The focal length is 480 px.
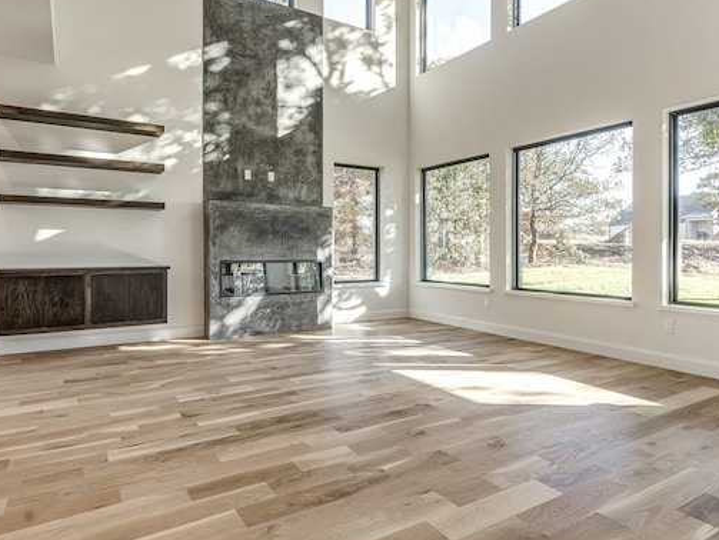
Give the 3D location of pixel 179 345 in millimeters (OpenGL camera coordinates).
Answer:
(-1879, -778, -5018)

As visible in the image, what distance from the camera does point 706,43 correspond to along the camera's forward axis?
12.5 feet

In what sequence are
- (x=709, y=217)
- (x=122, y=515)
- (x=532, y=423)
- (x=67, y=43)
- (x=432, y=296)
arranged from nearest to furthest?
(x=122, y=515), (x=532, y=423), (x=709, y=217), (x=67, y=43), (x=432, y=296)

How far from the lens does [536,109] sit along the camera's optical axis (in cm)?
514

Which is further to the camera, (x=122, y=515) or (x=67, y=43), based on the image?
(x=67, y=43)

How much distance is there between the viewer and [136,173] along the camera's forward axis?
507cm

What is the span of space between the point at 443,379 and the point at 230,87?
412cm

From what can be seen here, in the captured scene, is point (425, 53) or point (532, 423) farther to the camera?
point (425, 53)

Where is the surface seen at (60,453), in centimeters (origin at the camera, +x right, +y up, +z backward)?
(-147, -90, -236)

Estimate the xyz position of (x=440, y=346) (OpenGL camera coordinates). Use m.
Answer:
(0.82, -0.77, -4.94)

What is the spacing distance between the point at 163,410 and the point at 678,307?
13.2ft

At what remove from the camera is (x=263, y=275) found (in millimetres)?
5746

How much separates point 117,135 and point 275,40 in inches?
91.2

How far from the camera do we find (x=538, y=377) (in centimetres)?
377

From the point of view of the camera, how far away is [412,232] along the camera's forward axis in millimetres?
6965

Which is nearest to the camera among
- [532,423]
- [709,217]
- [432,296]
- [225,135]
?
[532,423]

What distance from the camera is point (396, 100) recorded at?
22.4 ft

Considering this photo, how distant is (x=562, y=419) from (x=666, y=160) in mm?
2573

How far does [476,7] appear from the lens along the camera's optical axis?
5.96 meters

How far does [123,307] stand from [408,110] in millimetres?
4601

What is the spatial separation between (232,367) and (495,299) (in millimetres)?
3124

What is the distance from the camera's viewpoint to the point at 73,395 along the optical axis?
10.8 feet

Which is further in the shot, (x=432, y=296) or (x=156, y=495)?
(x=432, y=296)
